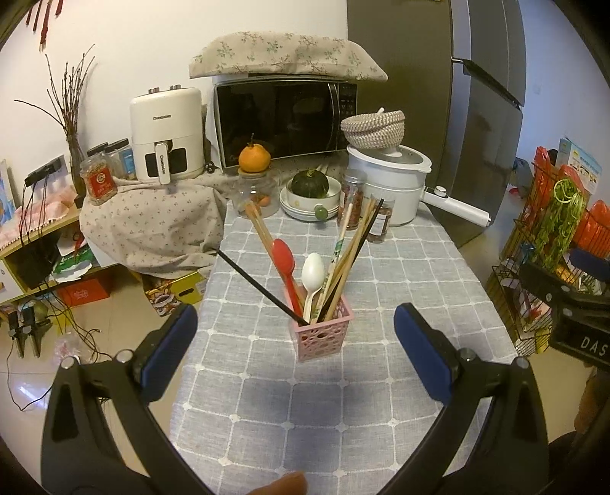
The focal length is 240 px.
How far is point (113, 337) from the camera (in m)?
0.615
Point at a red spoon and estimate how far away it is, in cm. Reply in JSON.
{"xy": [282, 255], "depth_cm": 27.2}
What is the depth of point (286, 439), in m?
0.218
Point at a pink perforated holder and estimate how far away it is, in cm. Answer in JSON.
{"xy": [320, 339], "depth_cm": 29.0}
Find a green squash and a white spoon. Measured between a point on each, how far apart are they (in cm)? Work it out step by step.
Green squash: at (310, 182), depth ≈ 58.8 cm
White spoon: at (312, 273), depth ≈ 30.6 cm
Gap in the image plane ≈ 19.1 cm
Depth gap = 58.8 − 30.6 = 28.2 cm
Distance = √(gap in the image plane² + depth gap²) = √(19.1² + 28.2²) = 34.1 cm
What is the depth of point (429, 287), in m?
0.422
